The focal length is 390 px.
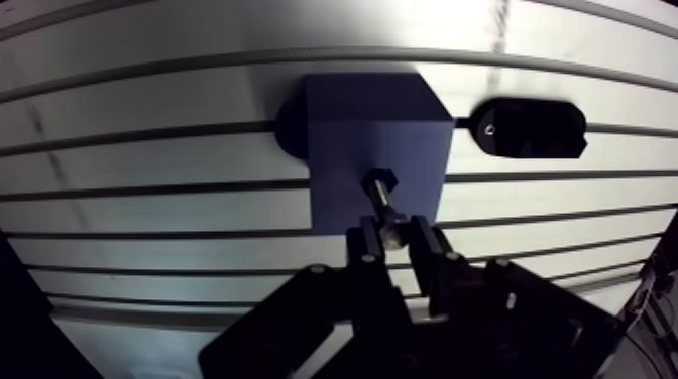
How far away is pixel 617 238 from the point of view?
357 mm

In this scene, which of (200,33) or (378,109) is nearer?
(378,109)

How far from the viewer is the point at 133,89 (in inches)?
9.25

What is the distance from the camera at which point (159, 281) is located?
35.7cm

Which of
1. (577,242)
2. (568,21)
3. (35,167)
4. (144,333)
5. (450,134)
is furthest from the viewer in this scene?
(144,333)

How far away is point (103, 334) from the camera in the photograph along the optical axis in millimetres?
398

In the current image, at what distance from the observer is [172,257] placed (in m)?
0.336

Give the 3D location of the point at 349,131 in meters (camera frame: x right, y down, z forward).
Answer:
(0.012, -0.030, 0.187)

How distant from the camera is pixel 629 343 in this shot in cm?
166.8

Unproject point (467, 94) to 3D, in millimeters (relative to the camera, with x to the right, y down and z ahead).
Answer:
(99, -69, 250)

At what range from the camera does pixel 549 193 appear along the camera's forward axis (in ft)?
1.013

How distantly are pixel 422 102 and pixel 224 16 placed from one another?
0.128 metres

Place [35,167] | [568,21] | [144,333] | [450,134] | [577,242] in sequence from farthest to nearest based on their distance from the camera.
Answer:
[144,333], [577,242], [35,167], [568,21], [450,134]

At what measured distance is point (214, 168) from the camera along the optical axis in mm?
279

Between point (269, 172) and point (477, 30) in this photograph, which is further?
point (269, 172)

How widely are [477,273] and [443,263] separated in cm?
1.3

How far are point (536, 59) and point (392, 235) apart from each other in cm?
18.1

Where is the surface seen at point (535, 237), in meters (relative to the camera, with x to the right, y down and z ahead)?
(0.209, 0.044, 0.343)

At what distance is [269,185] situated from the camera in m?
0.296

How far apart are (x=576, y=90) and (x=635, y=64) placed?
0.224 ft

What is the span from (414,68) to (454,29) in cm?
3.8

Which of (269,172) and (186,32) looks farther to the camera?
(269,172)

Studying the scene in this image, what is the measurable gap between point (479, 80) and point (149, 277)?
0.343 m
